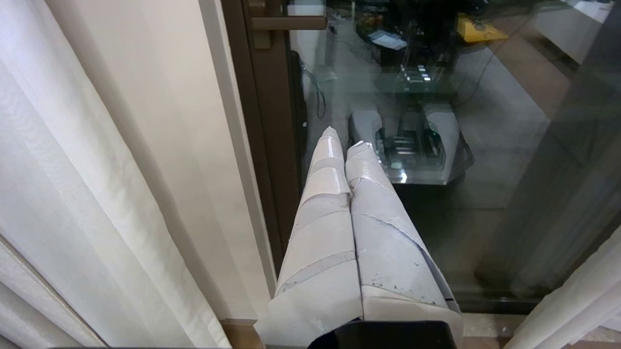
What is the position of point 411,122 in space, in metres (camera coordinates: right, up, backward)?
(0.233, 0.118, -0.753)

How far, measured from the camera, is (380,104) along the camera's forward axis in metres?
0.72

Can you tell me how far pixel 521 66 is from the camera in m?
0.65

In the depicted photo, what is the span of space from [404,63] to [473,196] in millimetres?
455

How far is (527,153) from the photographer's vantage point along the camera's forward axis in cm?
79.0

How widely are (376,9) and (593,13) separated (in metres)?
0.39

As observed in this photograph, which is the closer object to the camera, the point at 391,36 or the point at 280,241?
the point at 391,36

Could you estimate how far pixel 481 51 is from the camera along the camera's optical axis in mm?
637

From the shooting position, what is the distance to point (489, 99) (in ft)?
2.31

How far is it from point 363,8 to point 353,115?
0.23 metres

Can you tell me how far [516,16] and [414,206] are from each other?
0.52m

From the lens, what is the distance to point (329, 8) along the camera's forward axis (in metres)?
0.58

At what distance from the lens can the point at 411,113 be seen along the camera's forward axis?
0.74m

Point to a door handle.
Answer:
[290,22]

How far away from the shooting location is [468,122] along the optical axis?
29.33 inches

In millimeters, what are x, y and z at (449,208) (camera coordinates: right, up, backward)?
(399, -98, -934)
